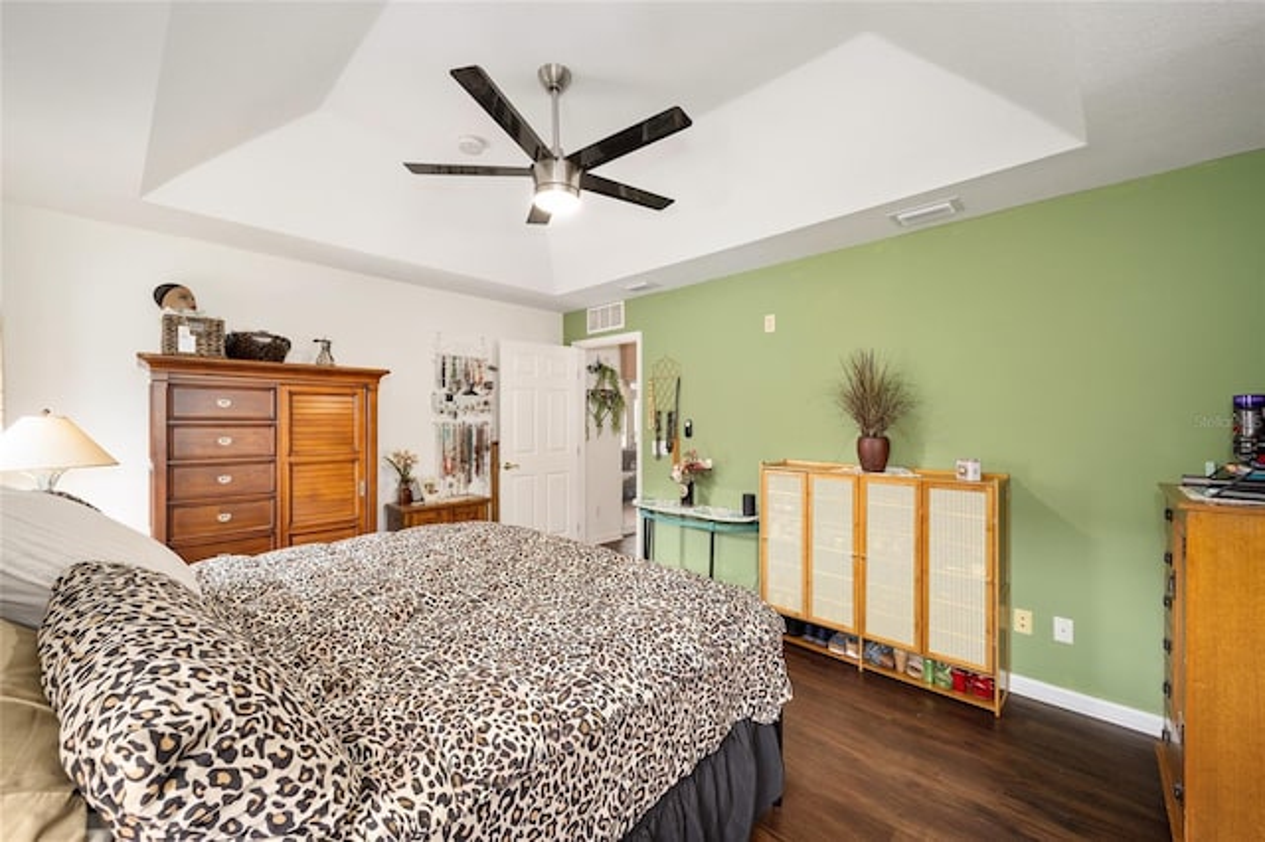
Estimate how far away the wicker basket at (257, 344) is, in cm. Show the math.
Opposite edges: (224, 343), (291, 348)
True size ≈ 40.9 cm
Size in pixels = √((291 − 224)² + (348 − 343)²) = 67 px
Focal length ≈ 520 px
Distance = focal length × true size / size in pixels = 520 × 40.9 / 67 = 317.4 cm
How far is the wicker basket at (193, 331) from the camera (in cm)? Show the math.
Opposite edges: (161, 334), (225, 334)
True size ≈ 37.1 cm
Size in pixels = 225 − 161 = 64 px
Distance = focal length × true size / size in pixels = 520 × 37.1 / 64 = 301.4 cm
